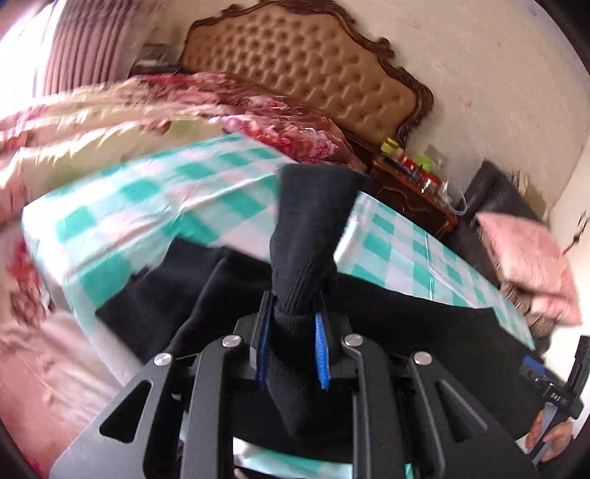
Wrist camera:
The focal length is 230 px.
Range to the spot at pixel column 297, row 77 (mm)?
Roughly 1266 mm from the viewpoint.
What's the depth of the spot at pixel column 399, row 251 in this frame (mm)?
Roughly 429 mm.
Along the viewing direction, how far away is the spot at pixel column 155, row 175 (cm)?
It's about 31.0 cm away.
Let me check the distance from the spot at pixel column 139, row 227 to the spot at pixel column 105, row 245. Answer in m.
About 0.050 m apart.
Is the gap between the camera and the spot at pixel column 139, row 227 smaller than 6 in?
No.
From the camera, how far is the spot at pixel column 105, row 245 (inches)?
About 7.2 in from the camera.
